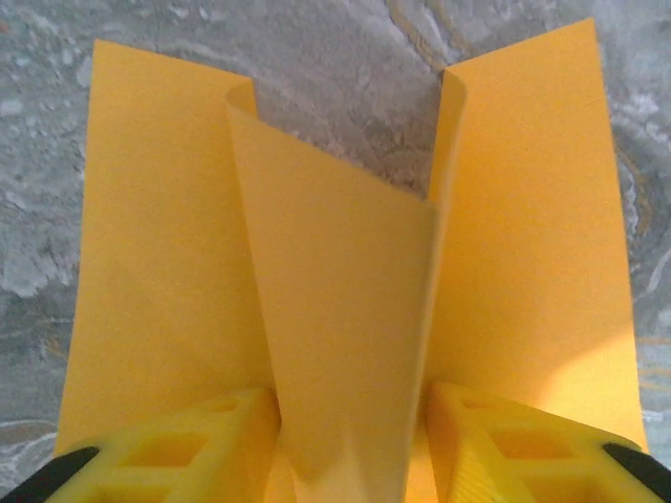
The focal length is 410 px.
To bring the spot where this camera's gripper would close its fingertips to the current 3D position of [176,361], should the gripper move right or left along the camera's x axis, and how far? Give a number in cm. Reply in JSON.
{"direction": "left", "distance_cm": 3.6}

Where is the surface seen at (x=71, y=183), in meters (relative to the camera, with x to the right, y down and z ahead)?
(-0.053, -0.013, 0.080)

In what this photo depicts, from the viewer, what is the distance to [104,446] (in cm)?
6.4

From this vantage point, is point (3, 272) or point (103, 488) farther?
point (3, 272)

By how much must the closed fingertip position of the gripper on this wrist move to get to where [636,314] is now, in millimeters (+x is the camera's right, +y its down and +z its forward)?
(67, -21, 1)

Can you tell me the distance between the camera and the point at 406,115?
3.21 inches

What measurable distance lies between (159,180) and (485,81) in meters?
0.067

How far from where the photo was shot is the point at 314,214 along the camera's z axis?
7.0 centimetres

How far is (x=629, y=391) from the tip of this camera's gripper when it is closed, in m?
0.065

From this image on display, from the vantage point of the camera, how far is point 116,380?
0.087 m

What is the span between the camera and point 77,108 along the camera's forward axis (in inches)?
3.05

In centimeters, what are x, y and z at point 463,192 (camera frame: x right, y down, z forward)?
(2.5, -1.2, 8.3)

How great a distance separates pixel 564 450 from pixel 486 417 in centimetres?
1.3

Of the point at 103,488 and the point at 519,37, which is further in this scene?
the point at 519,37

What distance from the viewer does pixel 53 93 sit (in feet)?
0.252

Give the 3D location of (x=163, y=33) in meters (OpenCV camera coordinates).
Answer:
(-0.033, -0.041, 0.076)

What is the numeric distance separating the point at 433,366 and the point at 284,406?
0.107ft

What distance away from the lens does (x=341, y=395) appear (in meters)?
0.075

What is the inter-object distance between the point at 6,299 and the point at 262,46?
73mm

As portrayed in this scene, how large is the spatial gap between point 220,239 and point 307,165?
0.025 m

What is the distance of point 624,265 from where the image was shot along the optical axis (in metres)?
0.089

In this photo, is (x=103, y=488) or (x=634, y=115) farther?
(x=634, y=115)

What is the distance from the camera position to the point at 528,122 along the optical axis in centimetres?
8.2

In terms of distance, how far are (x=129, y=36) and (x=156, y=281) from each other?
47 mm
